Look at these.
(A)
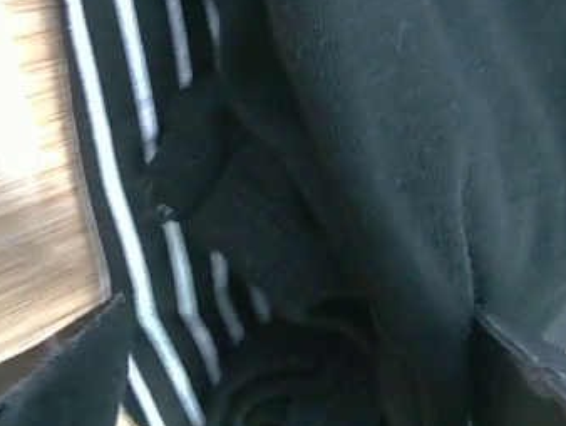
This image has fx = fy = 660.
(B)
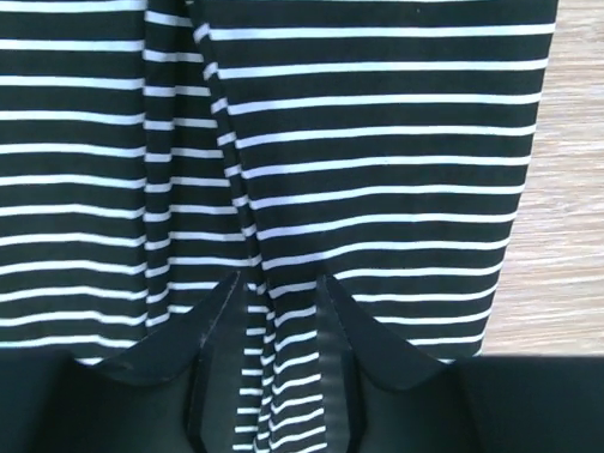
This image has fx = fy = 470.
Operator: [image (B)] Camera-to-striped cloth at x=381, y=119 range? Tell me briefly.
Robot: About 5.6 inches from the camera.
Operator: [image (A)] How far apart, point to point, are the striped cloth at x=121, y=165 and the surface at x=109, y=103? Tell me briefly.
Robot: My estimate is 0.5 inches.
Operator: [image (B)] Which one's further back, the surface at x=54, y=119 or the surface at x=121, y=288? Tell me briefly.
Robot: The surface at x=121, y=288 is the more distant one.
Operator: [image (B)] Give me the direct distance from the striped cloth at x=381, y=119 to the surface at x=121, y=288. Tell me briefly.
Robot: It's about 4.0 inches.
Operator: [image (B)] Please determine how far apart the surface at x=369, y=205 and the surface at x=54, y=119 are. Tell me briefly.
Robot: It's about 3.9 inches.
